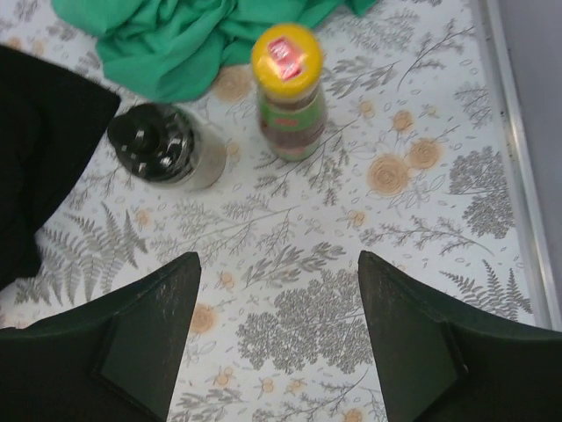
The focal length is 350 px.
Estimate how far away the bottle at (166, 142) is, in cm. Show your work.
Physical size ≈ 5.5 cm
Edge pixels: (160, 184), (173, 106)
Size in pixels = √((173 - 160)² + (184 - 106)²) = 79 px
Distance = focal length × physical size / size in pixels = 350 × 5.5 / 79 = 24.4 cm
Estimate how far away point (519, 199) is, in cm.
33.6
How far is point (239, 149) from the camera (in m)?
0.346
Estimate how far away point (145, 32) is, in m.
0.304
